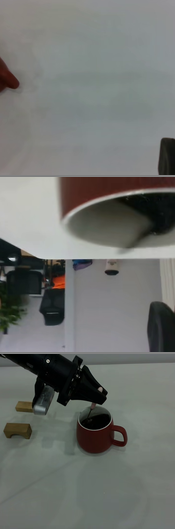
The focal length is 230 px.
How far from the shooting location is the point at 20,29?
0.623 metres

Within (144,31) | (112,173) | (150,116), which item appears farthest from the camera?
(144,31)

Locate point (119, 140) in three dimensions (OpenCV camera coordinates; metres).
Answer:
(0.064, 0.108, 0.471)

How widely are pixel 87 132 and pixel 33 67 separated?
0.208 m

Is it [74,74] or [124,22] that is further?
[124,22]

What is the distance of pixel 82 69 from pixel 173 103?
0.729 feet

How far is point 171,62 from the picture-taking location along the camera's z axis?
559 mm

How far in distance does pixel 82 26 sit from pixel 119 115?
10.58 inches

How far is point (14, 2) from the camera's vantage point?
672mm

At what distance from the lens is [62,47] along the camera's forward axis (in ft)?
1.940

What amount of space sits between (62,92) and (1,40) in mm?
220

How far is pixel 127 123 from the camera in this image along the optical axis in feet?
1.602

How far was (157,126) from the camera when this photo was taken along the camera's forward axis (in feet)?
1.584

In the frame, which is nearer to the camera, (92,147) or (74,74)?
(92,147)

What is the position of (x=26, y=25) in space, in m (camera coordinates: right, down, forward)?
(-0.159, -0.164, 0.630)

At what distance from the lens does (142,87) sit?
0.529 metres

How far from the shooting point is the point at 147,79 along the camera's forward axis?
53.9 cm

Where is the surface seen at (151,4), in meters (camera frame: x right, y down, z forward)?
(0.179, -0.232, 0.655)

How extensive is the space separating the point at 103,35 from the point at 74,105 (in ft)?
0.689

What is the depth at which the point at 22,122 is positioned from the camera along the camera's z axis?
0.498m

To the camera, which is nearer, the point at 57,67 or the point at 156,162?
the point at 156,162

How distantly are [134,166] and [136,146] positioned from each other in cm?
3.8

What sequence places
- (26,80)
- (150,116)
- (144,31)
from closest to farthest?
(150,116) < (26,80) < (144,31)
